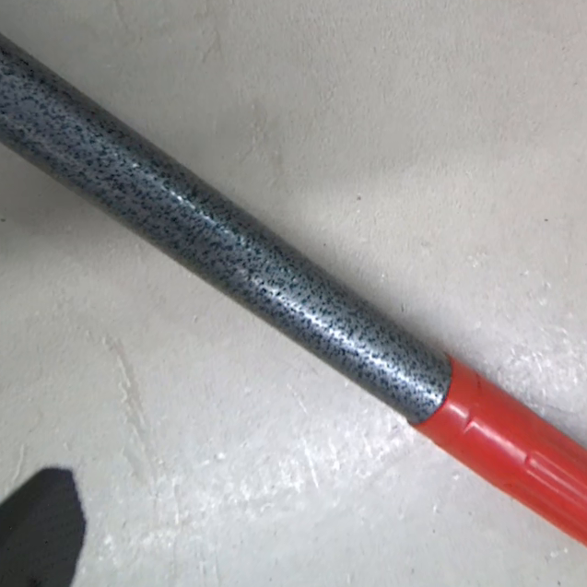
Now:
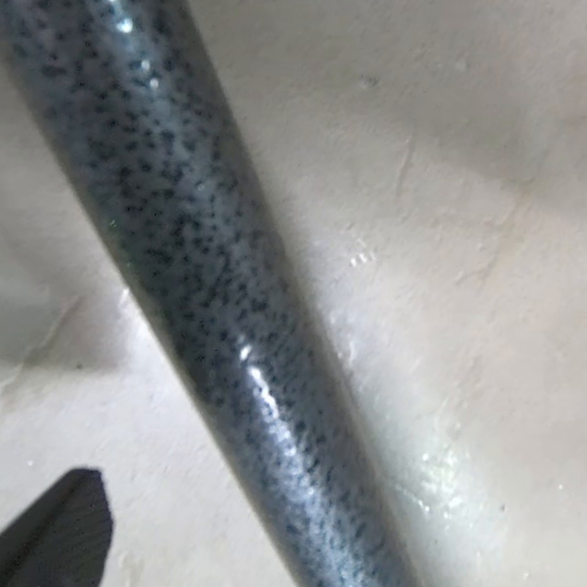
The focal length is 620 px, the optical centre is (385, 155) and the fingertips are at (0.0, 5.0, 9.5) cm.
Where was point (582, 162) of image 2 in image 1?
out of view
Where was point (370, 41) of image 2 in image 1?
out of view
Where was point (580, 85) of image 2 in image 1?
out of view
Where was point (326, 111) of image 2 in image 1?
[52, 5]
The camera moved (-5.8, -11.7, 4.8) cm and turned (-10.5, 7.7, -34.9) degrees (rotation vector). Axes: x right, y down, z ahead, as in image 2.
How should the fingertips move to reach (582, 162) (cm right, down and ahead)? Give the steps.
In image 1: out of view, so can't triangulate
Depth by eye ≈ 12.5 cm
Right of the camera = (x - centre x) * depth / focal length = (582 - 385) * 12.5 / 620 = 4.0 cm
Down from the camera = (y - centre y) * depth / focal length = (162 - 155) * 12.5 / 620 = 0.1 cm
Offset = (right, down, depth) - fingertips = (4.0, 0.1, 12.5) - (0.0, 5.0, 9.5) = (4.0, -4.9, 3.0) cm
Between the fingers? no
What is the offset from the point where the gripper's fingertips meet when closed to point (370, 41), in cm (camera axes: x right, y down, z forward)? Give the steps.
In image 1: out of view, so can't triangulate
Depth by eye ≈ 10.4 cm
Right of the camera = (x - centre x) * depth / focal length = (370 - 385) * 10.4 / 620 = -0.3 cm
Down from the camera = (y - centre y) * depth / focal length = (41 - 155) * 10.4 / 620 = -1.9 cm
Offset = (right, down, depth) - fingertips = (-0.3, -1.9, 10.4) - (0.0, 5.0, 9.5) = (-0.3, -6.9, 0.9) cm
Between the fingers? no
